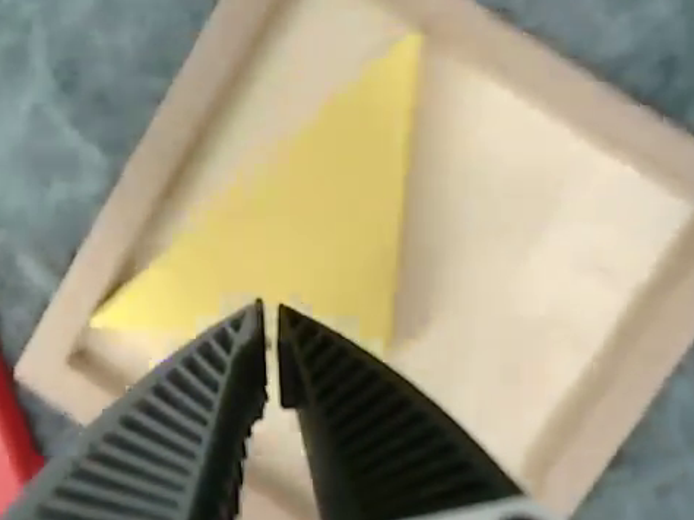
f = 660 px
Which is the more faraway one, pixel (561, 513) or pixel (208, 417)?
pixel (561, 513)
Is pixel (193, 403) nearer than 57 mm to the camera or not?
no
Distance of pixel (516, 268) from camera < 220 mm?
yes
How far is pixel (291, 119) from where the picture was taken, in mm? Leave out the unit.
138
